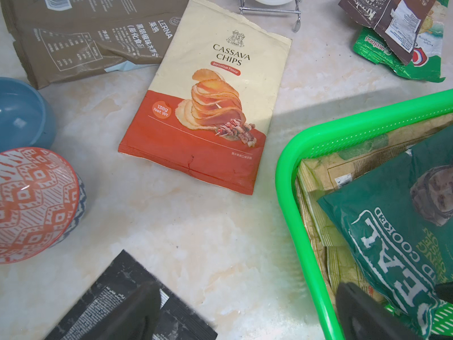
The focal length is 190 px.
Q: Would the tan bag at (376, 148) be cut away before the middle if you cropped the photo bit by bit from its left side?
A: No
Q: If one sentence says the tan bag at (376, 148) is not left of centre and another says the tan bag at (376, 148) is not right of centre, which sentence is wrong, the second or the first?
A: The second
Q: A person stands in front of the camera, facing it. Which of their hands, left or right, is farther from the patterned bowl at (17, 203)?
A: Left
